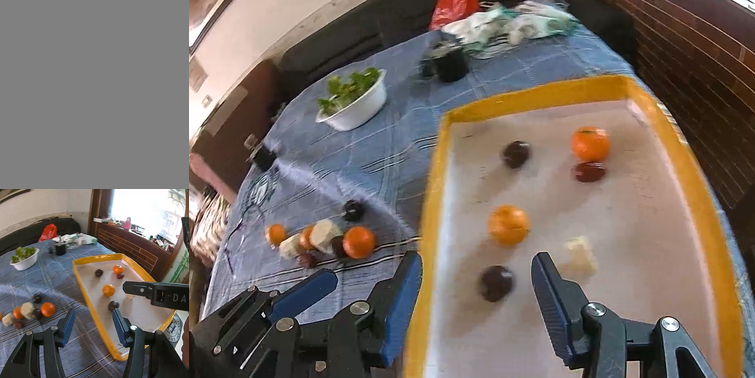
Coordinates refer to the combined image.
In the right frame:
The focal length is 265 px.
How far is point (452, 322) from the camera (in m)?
0.203
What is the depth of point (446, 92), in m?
0.413
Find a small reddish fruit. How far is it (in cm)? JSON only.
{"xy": [588, 172], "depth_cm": 22.6}
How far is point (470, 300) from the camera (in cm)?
21.0
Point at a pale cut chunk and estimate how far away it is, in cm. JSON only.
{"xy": [581, 256], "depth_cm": 17.5}
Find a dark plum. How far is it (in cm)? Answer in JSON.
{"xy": [496, 282], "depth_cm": 19.1}
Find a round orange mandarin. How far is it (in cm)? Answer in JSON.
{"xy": [507, 224], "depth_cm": 20.7}
